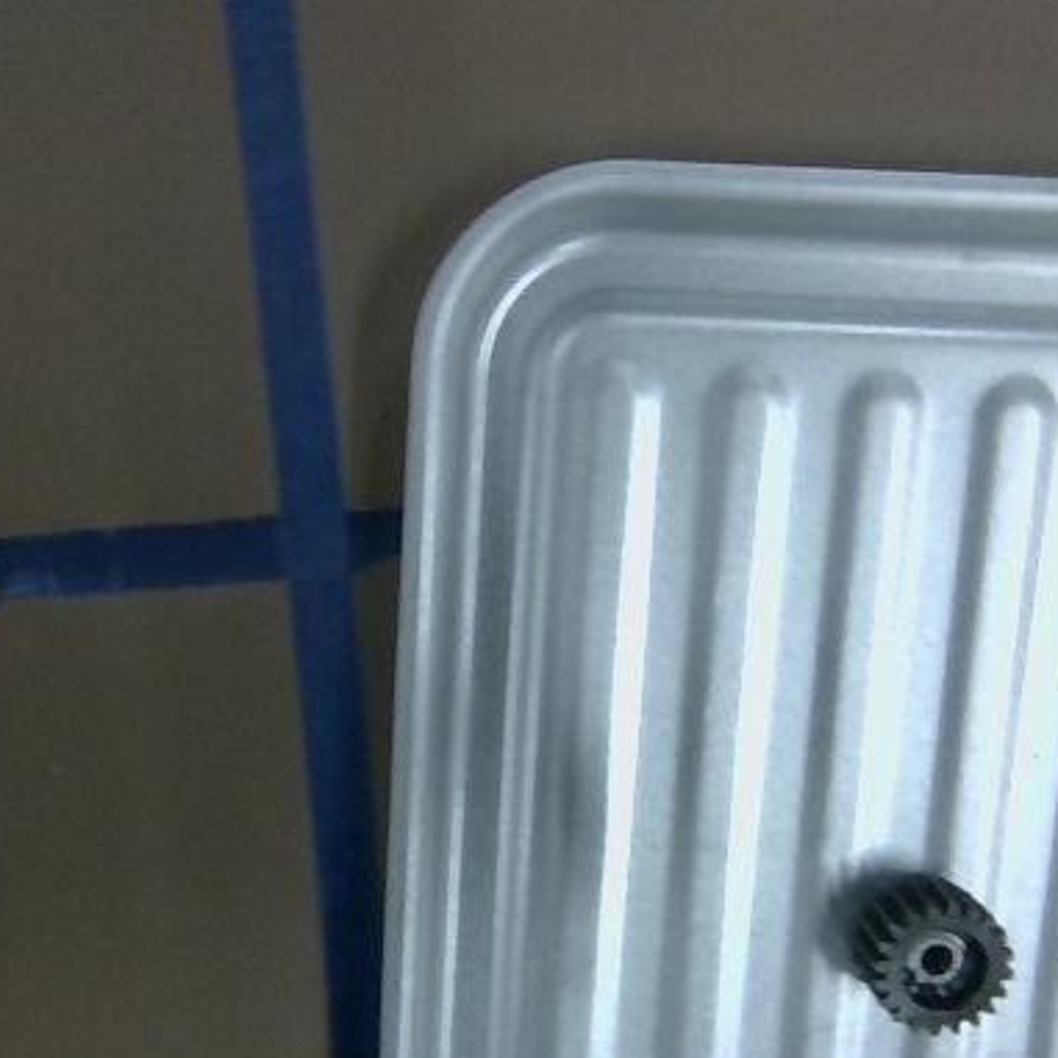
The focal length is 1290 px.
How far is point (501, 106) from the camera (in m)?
0.19
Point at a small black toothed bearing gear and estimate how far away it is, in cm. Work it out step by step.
Position in the image: (931, 953)
Edge pixels: (880, 998), (976, 902)
Size in the image = √((976 - 880)² + (998 - 902)²) = 136 px
Actual size ≈ 2.0 cm
Depth = focal length · actual size / size in the image = 1290 · 2.0 / 136 = 19.0 cm
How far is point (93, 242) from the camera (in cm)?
19.1
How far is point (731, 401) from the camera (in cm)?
19.3
